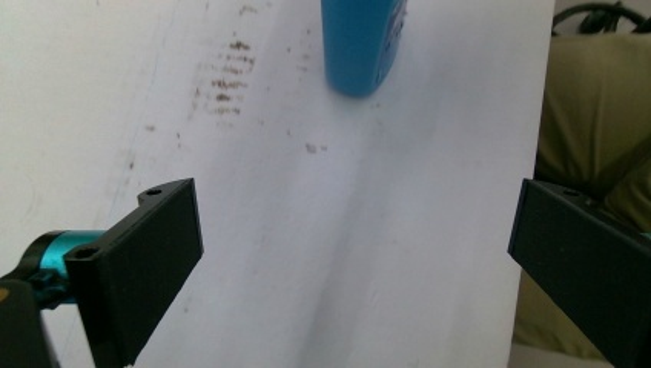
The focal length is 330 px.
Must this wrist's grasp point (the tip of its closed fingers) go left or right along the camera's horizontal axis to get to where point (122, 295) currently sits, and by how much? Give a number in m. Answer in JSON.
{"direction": "left", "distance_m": 0.048}

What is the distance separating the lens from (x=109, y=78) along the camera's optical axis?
26.4cm

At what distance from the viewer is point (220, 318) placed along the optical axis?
22.9cm

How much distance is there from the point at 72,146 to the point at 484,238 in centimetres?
31.5

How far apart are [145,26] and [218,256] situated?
0.650 ft

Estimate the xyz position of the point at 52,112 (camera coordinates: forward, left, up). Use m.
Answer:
(0.261, 0.215, 0.056)

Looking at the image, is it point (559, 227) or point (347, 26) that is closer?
point (559, 227)

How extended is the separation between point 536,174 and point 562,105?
0.370ft

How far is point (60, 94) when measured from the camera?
26.3 cm

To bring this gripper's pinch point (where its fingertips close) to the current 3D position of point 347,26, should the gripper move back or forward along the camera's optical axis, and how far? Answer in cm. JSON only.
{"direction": "forward", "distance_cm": 7.0}

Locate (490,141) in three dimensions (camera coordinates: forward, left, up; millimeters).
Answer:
(246, -122, 31)

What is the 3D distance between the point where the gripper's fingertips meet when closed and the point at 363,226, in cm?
12.7

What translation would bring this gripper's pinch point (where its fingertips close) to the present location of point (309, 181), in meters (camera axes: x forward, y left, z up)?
(0.131, 0.022, 0.009)

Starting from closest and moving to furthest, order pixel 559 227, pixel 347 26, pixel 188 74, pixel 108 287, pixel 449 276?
pixel 108 287 → pixel 559 227 → pixel 347 26 → pixel 449 276 → pixel 188 74

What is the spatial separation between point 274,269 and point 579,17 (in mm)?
1295

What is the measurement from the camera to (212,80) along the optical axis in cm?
26.1

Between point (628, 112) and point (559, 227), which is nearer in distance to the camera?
point (559, 227)

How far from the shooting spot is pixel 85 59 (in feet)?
0.880

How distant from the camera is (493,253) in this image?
232 mm

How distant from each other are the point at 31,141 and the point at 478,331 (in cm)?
35.9

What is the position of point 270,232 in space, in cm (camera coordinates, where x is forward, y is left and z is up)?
(23.8, 3.9, -3.5)

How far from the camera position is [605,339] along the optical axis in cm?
6.8

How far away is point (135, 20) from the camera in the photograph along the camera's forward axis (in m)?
0.273

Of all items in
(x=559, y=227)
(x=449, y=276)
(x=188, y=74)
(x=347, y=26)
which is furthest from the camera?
(x=188, y=74)

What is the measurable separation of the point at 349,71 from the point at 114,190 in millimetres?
193

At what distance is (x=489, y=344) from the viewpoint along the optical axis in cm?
22.1

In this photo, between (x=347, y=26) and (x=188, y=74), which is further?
(x=188, y=74)
